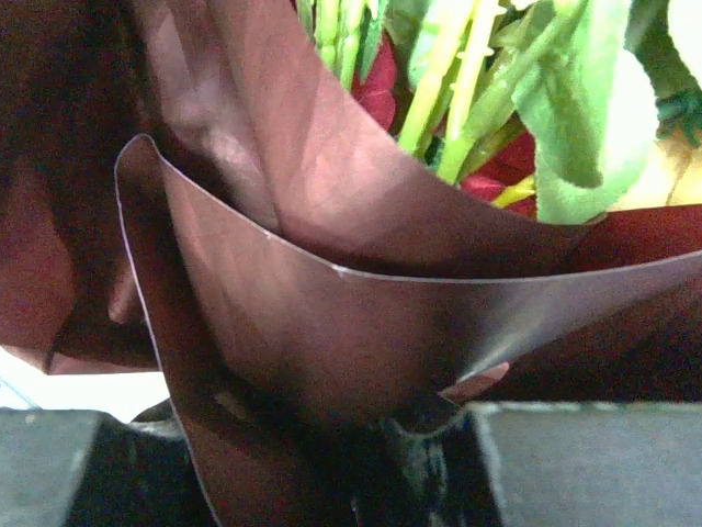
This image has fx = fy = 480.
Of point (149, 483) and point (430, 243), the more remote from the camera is point (430, 243).
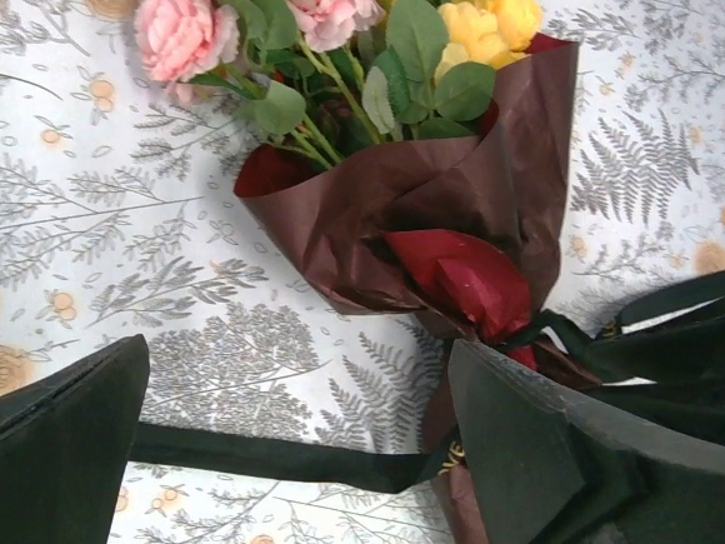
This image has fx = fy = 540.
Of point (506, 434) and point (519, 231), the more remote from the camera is point (519, 231).
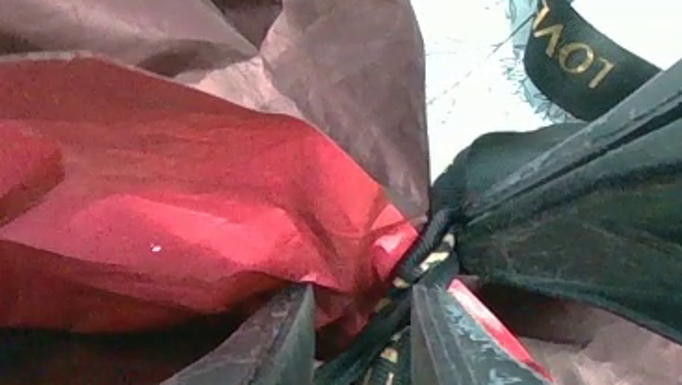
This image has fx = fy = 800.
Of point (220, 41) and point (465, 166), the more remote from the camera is point (465, 166).
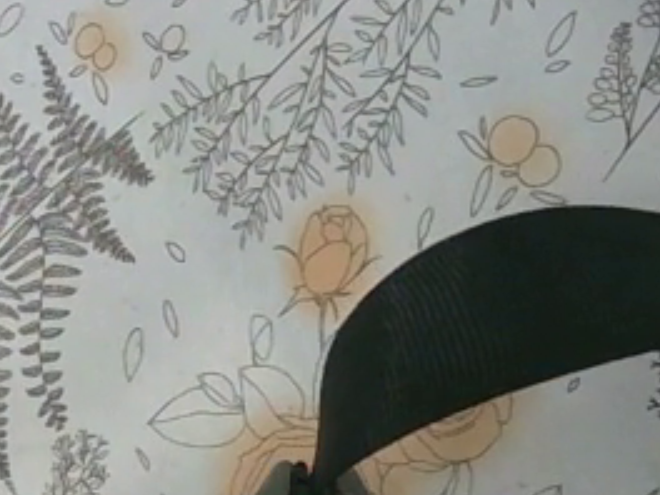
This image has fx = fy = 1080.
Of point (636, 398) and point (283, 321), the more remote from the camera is point (283, 321).
